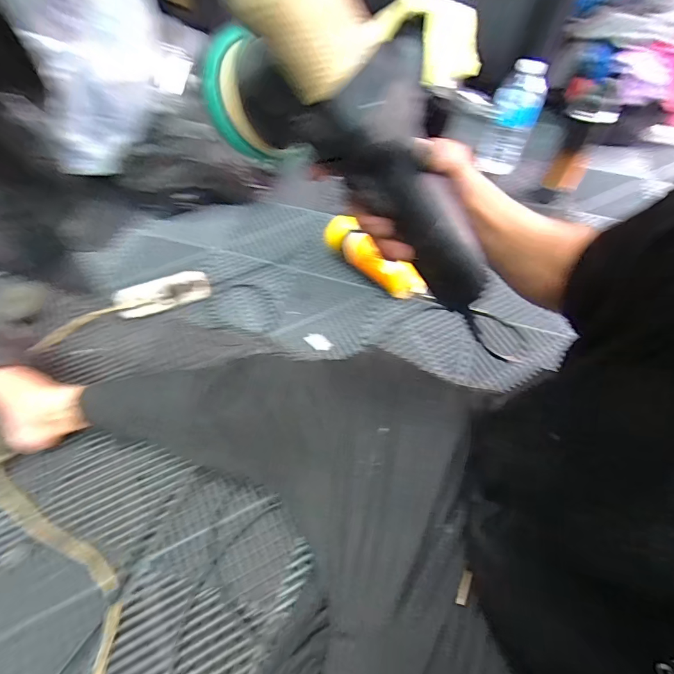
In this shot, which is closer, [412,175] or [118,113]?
[412,175]

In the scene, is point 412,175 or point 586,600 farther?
point 586,600

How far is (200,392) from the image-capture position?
0.538 meters

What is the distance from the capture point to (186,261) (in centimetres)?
86.2

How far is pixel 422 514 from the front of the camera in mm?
420

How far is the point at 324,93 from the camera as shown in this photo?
0.740ft

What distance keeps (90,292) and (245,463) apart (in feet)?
1.960

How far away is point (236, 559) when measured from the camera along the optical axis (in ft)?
1.801

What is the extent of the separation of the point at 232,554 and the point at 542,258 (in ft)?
1.872

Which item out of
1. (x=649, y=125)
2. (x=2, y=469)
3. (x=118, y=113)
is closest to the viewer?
(x=2, y=469)

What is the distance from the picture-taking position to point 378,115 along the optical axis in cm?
23.2

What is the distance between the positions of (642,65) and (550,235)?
93.7cm

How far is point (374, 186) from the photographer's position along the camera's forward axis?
270 mm

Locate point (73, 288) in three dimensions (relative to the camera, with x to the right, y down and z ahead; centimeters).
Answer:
(-58.0, -10.7, 82.2)

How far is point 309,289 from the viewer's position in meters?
0.813

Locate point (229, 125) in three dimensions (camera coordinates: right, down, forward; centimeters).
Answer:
(-8.6, -16.9, 29.7)

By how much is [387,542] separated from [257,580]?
0.241 meters

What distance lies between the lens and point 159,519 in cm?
57.5

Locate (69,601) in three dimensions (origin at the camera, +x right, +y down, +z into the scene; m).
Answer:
(-0.372, 0.367, 0.518)

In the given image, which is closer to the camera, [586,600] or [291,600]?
[586,600]

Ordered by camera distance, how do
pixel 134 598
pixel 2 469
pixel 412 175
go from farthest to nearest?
1. pixel 2 469
2. pixel 134 598
3. pixel 412 175

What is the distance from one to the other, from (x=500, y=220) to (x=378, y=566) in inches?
15.18

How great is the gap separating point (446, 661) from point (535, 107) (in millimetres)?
1049
